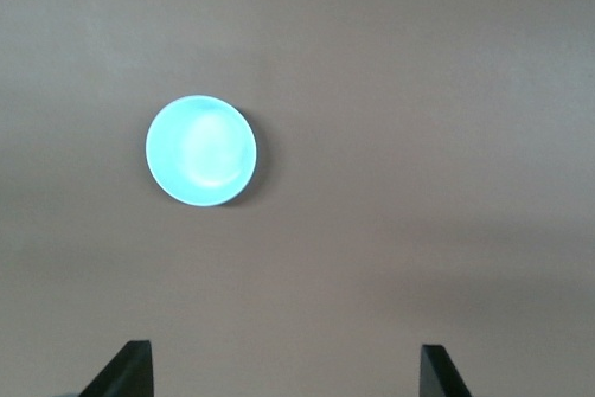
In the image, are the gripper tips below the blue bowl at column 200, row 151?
Yes.
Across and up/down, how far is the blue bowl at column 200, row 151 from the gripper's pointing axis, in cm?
12.6 centimetres to the left / 5.9 centimetres up.
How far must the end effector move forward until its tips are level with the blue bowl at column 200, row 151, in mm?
384 millimetres.
